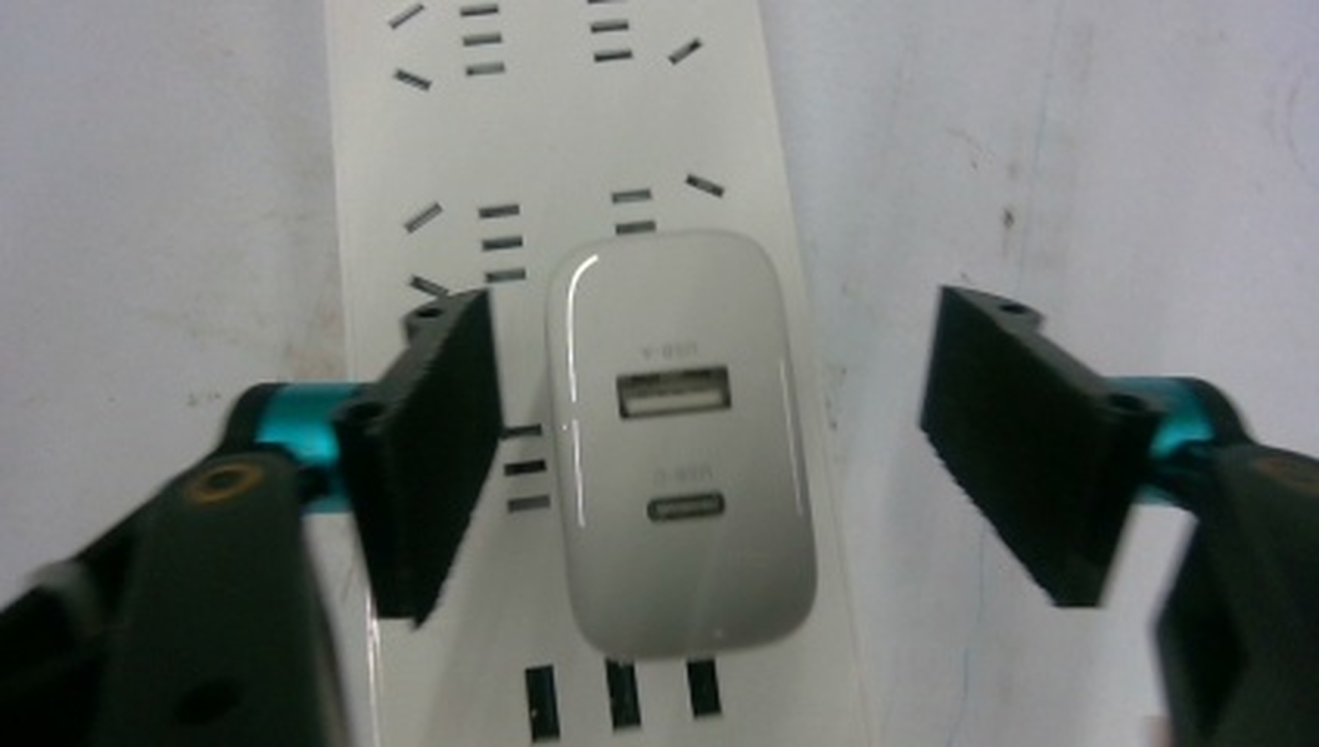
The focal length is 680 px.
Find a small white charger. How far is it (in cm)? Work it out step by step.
Pixel: (679, 443)
Opposite edges: (646, 235), (704, 657)
Size in pixels = √((704 - 646)² + (657 - 235)²) = 426 px
Physical size ≈ 4.8 cm
Distance = focal length · physical size / size in pixels = 680 · 4.8 / 426 = 7.7 cm
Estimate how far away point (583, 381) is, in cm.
7.5
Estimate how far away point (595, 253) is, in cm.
7.8
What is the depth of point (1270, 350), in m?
0.161
